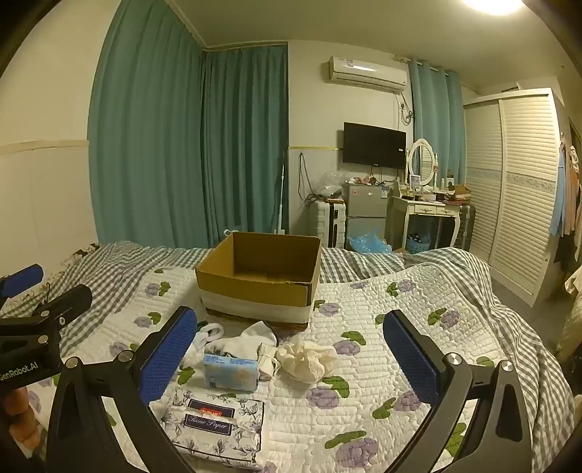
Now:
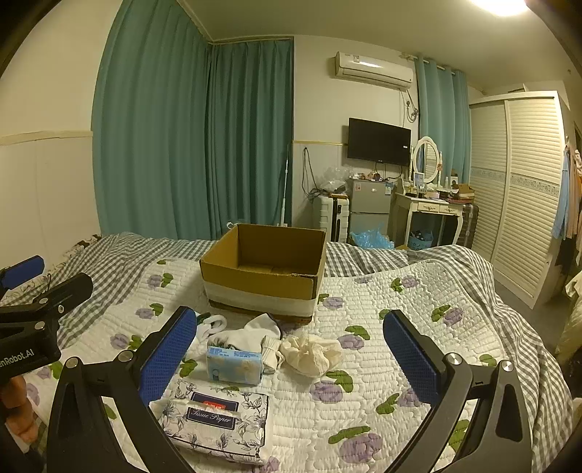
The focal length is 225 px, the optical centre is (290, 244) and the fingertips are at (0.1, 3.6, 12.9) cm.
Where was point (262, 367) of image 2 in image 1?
[258, 374]
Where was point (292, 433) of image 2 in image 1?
[289, 438]
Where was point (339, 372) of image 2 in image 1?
[336, 377]
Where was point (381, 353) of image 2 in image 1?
[377, 358]
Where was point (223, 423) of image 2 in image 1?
[219, 429]
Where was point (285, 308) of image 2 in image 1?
[281, 315]
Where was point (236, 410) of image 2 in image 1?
[232, 416]
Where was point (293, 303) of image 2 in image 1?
[288, 310]
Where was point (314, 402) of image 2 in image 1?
[310, 408]
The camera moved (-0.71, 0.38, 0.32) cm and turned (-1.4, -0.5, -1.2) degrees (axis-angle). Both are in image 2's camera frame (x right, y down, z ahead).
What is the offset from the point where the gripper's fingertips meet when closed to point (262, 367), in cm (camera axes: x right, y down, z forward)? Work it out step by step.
In image 1: (258, 374)
Lens distortion: too large to triangulate
Depth by eye ≈ 24.6 cm
Right of the camera ≈ -3.5 cm
Down from the camera ≈ 15.1 cm
From the fingertips = (right, down, depth) - fingertips = (-3.5, 15.1, 24.6) - (0.1, 3.6, 12.9) = (-3.6, 11.5, 11.7) cm
Between the fingers? no
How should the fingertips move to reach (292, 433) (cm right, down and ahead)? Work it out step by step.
In image 1: (289, 438)
Lens distortion: too large to triangulate
Depth by eye ≈ 19.8 cm
Right of the camera ≈ 0.2 cm
Down from the camera ≈ 22.5 cm
From the fingertips = (right, down, depth) - fingertips = (0.2, 22.5, 19.8) - (0.1, 3.6, 12.9) = (0.1, 18.9, 6.9) cm
Between the fingers? no
